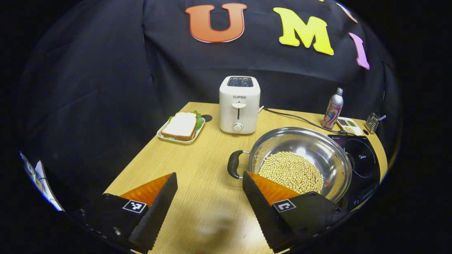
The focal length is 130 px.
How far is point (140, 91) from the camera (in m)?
0.567
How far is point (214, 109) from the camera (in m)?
0.540
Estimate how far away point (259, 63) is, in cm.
53.5
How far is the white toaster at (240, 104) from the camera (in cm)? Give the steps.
Actual span ≈ 10.7 cm
Edge pixels: (219, 104), (259, 104)
Span in the image = 259 - 219 = 40 px
Distance = focal length × actual span / span in the image = 130 × 10.7 / 40 = 34.8 cm
